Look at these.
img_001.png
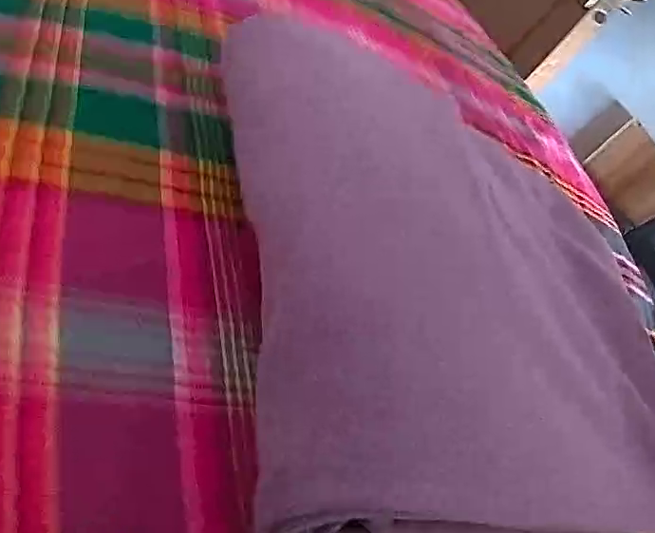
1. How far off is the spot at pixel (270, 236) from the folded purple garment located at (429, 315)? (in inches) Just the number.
2.1
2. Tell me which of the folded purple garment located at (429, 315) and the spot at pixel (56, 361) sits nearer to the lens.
spot at pixel (56, 361)
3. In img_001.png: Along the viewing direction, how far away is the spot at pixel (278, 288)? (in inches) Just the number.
6.6
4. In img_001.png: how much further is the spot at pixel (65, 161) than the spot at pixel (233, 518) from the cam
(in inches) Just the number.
1.7
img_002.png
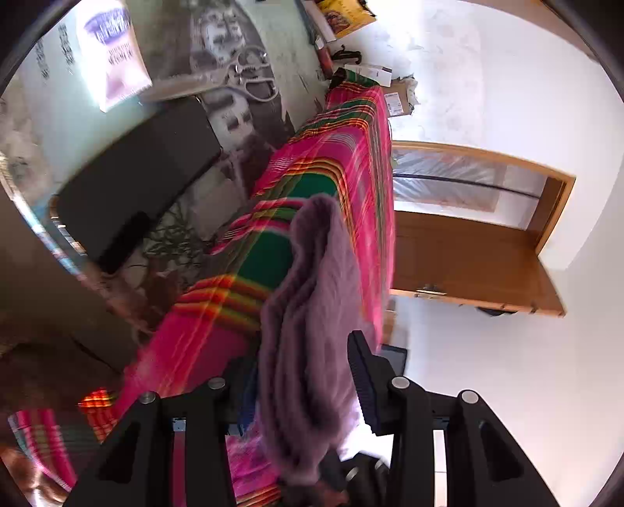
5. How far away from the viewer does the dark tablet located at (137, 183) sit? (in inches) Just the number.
5.3
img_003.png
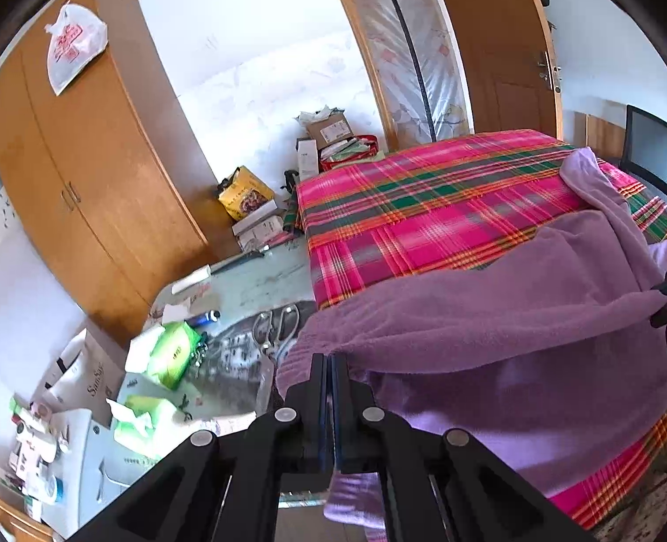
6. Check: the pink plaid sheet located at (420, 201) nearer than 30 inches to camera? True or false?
true
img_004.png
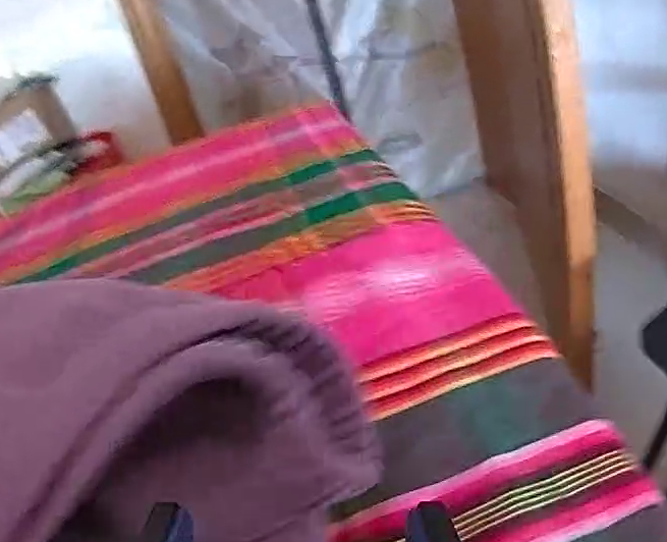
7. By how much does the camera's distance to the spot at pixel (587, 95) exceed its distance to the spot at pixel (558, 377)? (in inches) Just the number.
48.7
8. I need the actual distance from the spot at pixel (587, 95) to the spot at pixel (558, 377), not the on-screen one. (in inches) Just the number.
56.7
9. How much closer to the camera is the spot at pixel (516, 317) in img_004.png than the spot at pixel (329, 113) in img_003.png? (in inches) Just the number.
36.3
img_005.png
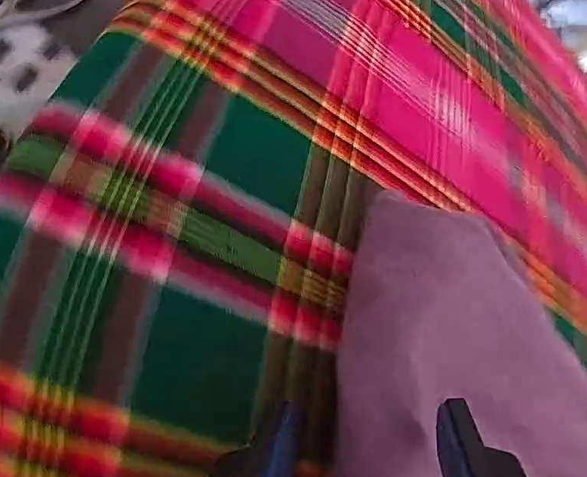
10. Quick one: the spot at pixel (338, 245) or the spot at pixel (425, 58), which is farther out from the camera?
spot at pixel (425, 58)
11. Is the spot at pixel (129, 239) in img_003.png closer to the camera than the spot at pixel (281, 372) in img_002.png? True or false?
false
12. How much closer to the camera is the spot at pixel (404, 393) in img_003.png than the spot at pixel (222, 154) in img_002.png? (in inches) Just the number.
1.6
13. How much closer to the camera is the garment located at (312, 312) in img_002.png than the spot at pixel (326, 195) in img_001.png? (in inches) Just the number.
2.9
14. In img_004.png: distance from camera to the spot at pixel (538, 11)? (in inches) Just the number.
30.4
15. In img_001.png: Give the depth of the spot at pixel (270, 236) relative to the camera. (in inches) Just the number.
7.1
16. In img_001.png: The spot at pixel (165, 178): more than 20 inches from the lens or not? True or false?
false
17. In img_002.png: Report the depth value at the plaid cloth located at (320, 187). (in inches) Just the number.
7.3
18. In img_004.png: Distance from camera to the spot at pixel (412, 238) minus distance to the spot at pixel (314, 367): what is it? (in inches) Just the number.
7.4
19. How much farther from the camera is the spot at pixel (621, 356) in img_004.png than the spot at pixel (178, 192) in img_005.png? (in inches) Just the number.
40.4
